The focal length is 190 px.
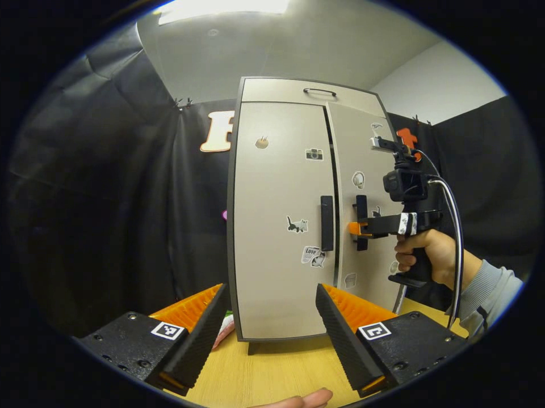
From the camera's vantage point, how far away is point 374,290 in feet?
1.36

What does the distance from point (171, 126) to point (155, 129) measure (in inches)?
6.43

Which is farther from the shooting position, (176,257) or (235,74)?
(235,74)

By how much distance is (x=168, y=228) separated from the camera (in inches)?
31.07

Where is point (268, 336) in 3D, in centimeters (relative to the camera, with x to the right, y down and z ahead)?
(-1.2, 44.3, 40.0)

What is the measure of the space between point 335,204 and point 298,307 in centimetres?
32.8

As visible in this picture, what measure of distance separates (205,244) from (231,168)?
0.55 m

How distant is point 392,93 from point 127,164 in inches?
88.58

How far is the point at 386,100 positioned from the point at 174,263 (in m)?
2.44

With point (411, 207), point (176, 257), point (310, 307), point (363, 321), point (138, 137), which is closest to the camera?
point (363, 321)

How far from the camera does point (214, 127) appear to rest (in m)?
0.84

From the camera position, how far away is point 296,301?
0.41 m

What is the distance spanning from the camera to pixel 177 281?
2.549 ft

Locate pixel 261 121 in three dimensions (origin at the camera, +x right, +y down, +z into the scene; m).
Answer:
(-0.029, -0.257, 0.450)

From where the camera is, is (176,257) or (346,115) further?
(176,257)

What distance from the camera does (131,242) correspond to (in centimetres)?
51.6

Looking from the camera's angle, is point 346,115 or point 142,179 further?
point 142,179

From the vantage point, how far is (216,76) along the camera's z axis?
4.118 feet

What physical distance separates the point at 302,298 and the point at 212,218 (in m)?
0.58

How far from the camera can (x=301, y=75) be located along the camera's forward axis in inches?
53.29

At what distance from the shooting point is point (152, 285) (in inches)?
23.12

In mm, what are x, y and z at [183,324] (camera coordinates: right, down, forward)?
(-51, 78, 72)

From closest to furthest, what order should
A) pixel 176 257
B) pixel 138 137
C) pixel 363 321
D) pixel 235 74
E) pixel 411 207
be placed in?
pixel 363 321
pixel 411 207
pixel 138 137
pixel 176 257
pixel 235 74
